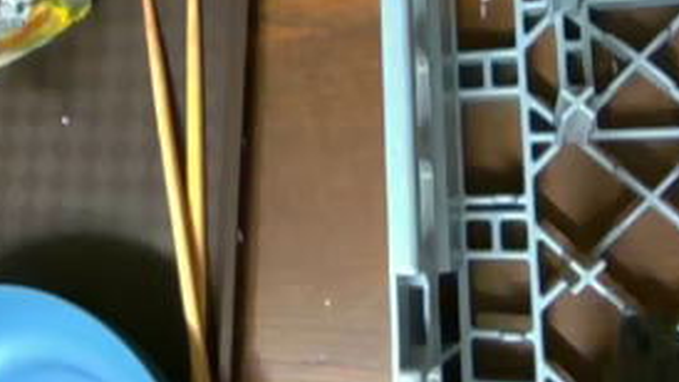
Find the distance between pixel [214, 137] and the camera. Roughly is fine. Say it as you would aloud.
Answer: Three hundred eighty-eight millimetres.
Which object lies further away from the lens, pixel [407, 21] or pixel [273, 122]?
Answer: Pixel [273, 122].
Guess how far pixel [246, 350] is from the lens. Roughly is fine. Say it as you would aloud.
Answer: Three hundred eighty-three millimetres.
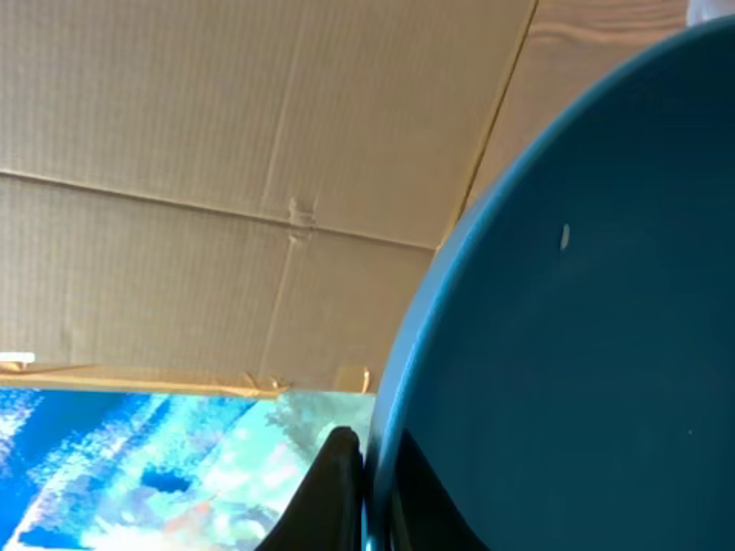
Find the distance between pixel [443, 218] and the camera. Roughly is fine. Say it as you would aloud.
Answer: Five hundred sixty-one millimetres.
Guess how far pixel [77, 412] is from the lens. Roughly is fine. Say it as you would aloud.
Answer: Five hundred fifty millimetres.
